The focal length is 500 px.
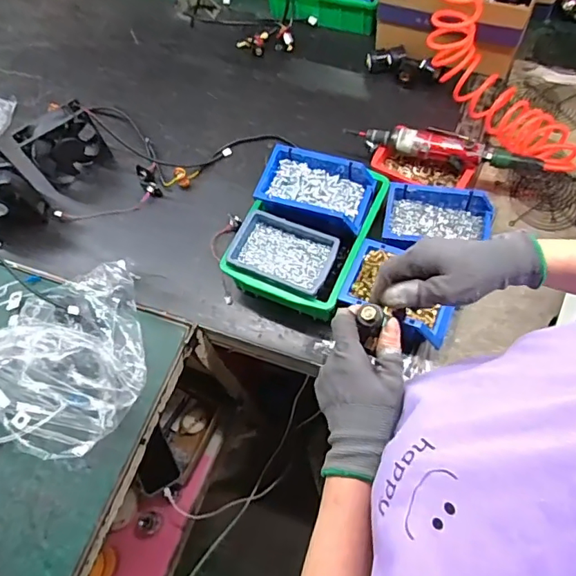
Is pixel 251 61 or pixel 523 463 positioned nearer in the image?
pixel 523 463

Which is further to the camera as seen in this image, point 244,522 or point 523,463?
point 244,522

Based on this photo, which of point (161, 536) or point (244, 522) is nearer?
point (161, 536)

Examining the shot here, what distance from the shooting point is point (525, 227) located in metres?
0.791

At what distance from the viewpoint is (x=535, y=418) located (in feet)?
0.883

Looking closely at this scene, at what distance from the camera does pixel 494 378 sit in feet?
1.108

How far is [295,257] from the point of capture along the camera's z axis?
728mm

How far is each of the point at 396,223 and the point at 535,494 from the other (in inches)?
22.57

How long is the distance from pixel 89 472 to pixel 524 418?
588 millimetres

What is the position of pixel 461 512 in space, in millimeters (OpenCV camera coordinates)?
(87, 112, 250)

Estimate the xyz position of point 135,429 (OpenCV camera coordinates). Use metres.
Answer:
(-0.212, 0.197, 0.699)

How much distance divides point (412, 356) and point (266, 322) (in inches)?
8.69

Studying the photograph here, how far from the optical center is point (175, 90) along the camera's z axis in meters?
0.973

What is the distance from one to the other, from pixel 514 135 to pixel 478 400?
67.1 centimetres

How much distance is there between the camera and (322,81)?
3.107 feet

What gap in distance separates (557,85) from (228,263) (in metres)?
0.665

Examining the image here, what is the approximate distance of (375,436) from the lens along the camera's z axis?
41.9cm

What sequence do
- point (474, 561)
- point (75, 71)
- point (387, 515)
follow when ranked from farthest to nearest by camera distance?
point (75, 71), point (387, 515), point (474, 561)

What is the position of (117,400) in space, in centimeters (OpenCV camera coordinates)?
(-23.2, 15.3, 68.3)

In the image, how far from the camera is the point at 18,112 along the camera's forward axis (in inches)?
38.89

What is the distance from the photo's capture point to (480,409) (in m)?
0.309

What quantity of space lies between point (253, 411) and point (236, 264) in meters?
0.726

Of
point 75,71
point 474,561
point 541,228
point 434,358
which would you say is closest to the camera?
point 474,561
